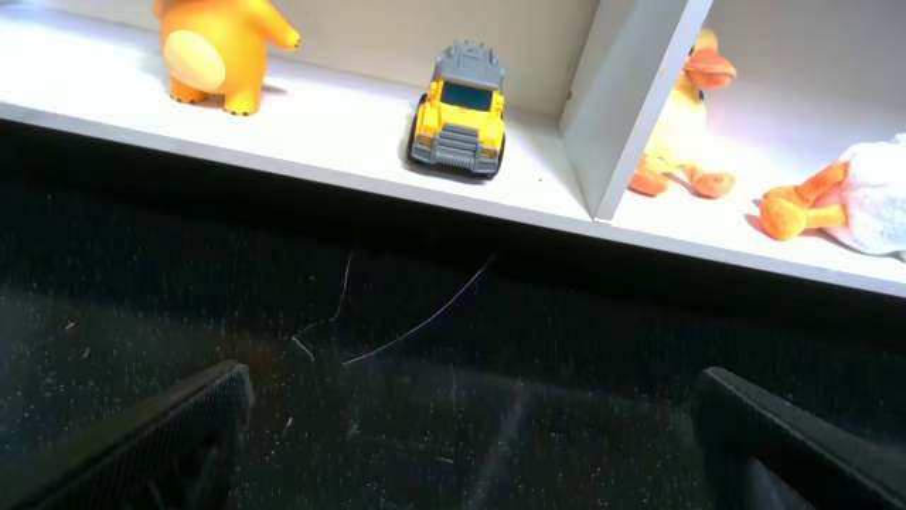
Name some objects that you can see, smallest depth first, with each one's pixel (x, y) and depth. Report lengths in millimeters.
yellow toy truck: [459, 122]; 278 mm
orange toy figure: [207, 46]; 287 mm
white plush toy: [859, 200]; 309 mm
yellow plush duck: [678, 139]; 344 mm

